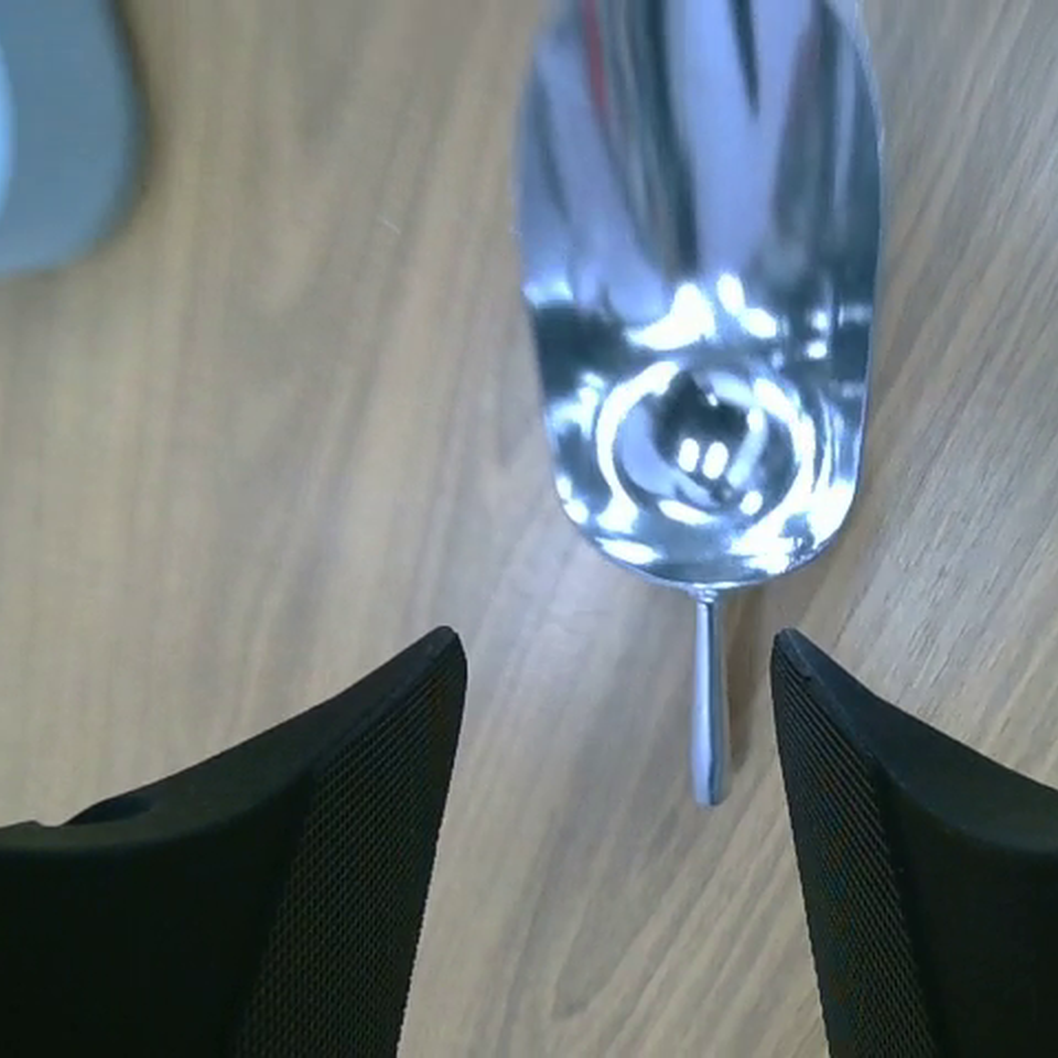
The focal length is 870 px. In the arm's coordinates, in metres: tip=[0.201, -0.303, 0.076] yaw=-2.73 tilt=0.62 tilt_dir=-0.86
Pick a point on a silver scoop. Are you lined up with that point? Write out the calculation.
Silver scoop: pixel (699, 142)
Where the gripper would land if lowered vertically: (667, 559)
Offset right in the image ≈ 0.007 m
Offset up in the image ≈ 0.088 m
Image right, in the arm's axes = (cos(yaw), sin(yaw)) = (cos(-2.73), sin(-2.73)) = (-0.916, -0.400)
Image up, in the arm's axes = (-sin(yaw), cos(yaw)) = (0.400, -0.916)
Move = offset right · image right + offset up · image up = 0.007 · (-0.916, -0.400) + 0.088 · (0.400, -0.916) = (0.029, -0.083) m
Target = tip + move = (0.201, -0.303) + (0.029, -0.083) = (0.230, -0.386) m
Length of the move = √(0.029² + (-0.083)²) = 0.088 m
Lined up (within 0.02 m)? 0.088 ≥ 0.02, so no
